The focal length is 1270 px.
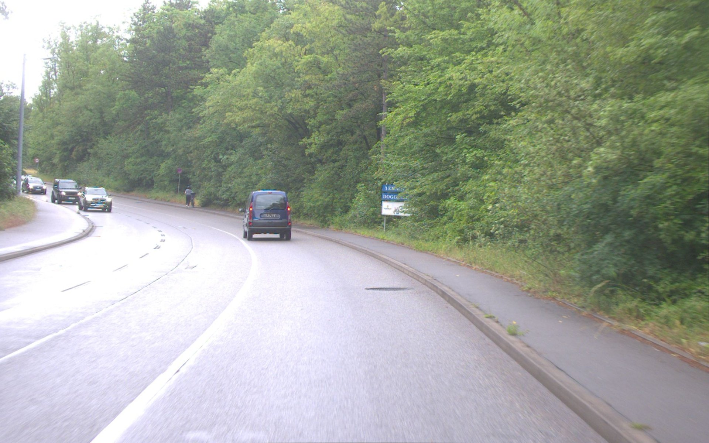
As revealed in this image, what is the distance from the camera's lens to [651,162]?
15371mm

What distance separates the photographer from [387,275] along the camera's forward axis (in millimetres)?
25910

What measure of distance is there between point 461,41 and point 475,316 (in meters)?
21.1

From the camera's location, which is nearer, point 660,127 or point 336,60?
point 660,127

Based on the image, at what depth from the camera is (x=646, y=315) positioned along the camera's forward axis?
14779mm

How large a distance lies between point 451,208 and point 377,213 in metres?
12.9

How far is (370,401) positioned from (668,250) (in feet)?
22.0

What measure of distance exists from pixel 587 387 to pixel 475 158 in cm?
2600

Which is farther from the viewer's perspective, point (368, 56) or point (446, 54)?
point (368, 56)

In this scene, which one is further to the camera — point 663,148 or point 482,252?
point 482,252

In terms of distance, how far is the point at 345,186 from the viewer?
59.4 m

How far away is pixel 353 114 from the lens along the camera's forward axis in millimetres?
54693

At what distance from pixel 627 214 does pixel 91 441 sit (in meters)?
9.16

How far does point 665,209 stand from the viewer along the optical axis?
14.4 metres

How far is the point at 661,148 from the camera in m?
15.3

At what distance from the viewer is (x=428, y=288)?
21.9m

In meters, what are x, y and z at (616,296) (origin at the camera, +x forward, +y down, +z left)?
(16.07, 1.00, -3.36)

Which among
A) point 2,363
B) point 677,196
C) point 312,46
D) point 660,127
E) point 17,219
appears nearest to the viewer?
point 2,363

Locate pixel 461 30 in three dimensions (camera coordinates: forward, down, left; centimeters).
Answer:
(4058, -593, -349)

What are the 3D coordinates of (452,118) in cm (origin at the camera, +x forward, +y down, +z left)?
(3663, -283, -290)

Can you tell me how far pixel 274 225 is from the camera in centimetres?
4554

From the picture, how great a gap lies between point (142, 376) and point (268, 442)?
10.6 feet

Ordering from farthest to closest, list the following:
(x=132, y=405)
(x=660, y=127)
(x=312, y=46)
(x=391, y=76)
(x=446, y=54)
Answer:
1. (x=312, y=46)
2. (x=391, y=76)
3. (x=446, y=54)
4. (x=660, y=127)
5. (x=132, y=405)
